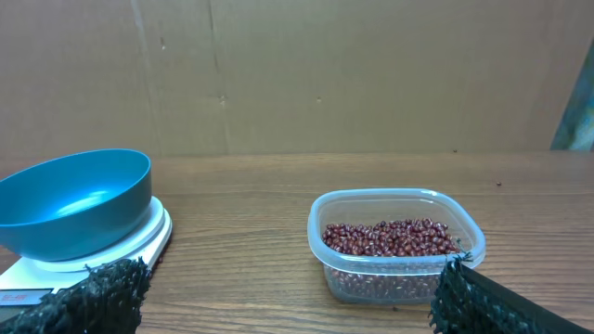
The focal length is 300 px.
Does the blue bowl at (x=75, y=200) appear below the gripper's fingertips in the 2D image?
No.

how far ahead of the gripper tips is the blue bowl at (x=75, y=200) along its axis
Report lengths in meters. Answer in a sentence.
In the pointing direction, the distance still to close between the jaws and the blue bowl at (x=75, y=200) is 0.269 m.

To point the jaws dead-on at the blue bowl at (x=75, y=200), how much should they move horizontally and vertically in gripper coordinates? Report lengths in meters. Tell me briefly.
It's 0.294 m to the left and 0.137 m down.

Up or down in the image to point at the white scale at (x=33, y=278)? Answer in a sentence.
Seen from the hand camera, aiming at the white scale at (x=33, y=278) calls for a shift down.

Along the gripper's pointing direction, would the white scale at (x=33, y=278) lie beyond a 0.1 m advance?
yes

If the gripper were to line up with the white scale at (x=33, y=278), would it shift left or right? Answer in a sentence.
Compared with the jaws, the white scale at (x=33, y=278) is off to the left.

